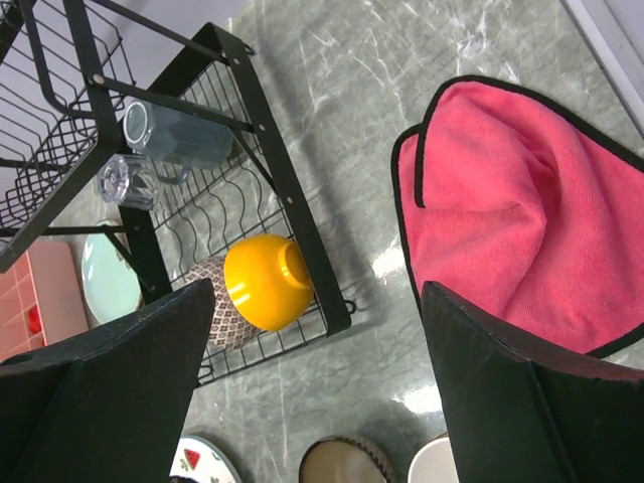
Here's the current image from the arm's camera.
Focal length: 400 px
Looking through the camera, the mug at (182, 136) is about 46.6 centimetres away.
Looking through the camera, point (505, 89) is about 36.1 centimetres away.
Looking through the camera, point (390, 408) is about 43.9 centimetres away.
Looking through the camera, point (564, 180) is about 32.6 centimetres away.
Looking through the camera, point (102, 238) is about 73.0 centimetres away.
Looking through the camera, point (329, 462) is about 43.7 centimetres away.
